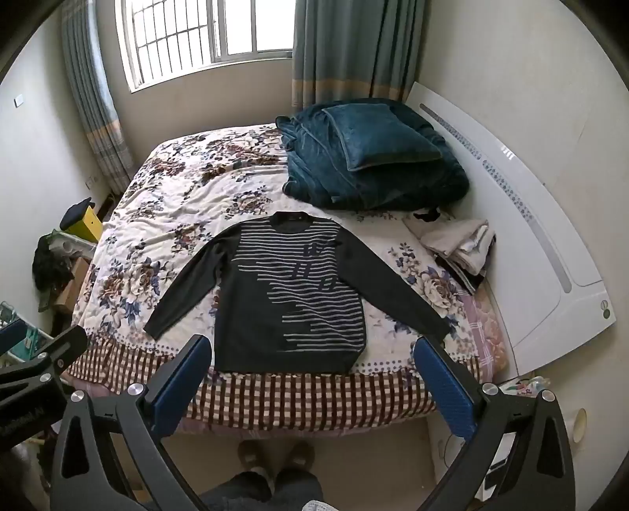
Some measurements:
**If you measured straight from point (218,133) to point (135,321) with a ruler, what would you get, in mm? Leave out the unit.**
1531

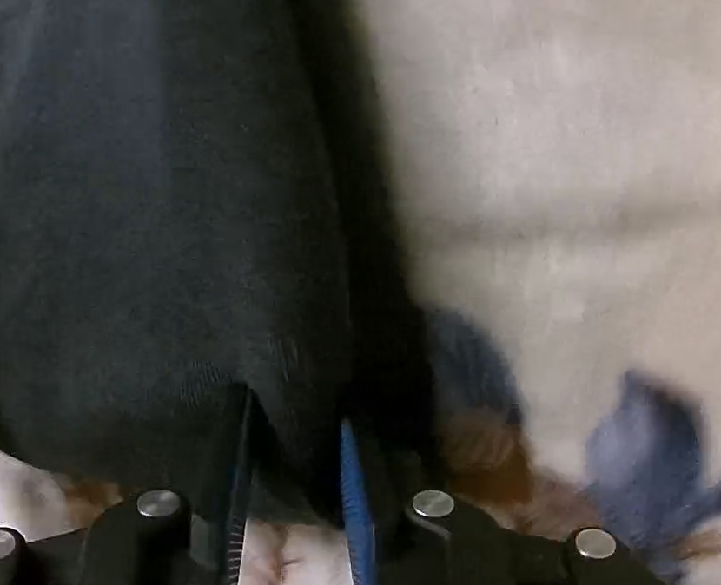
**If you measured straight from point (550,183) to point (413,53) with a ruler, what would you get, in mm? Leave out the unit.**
51

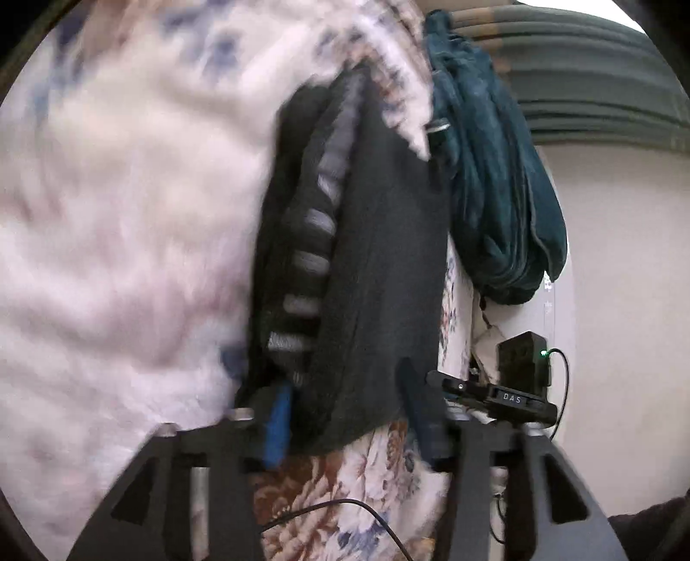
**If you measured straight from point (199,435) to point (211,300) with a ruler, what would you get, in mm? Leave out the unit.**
68

